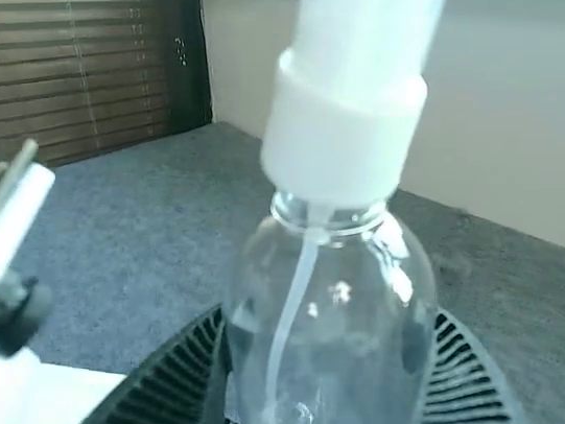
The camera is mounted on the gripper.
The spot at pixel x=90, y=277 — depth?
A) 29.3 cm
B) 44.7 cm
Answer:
B)
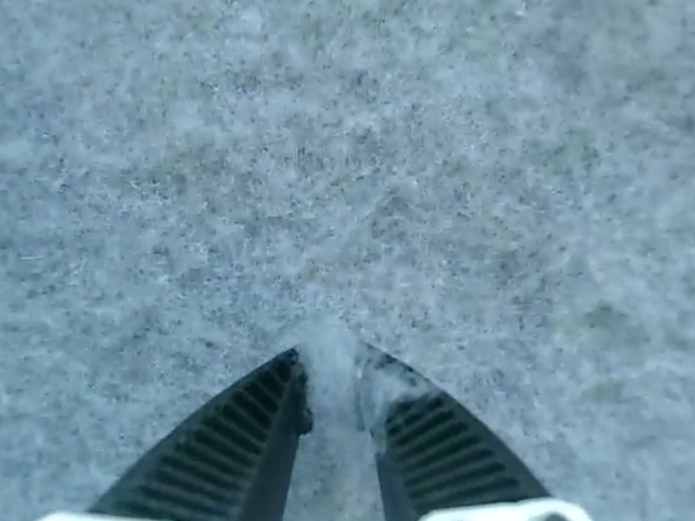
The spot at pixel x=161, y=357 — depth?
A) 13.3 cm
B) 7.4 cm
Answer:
A)
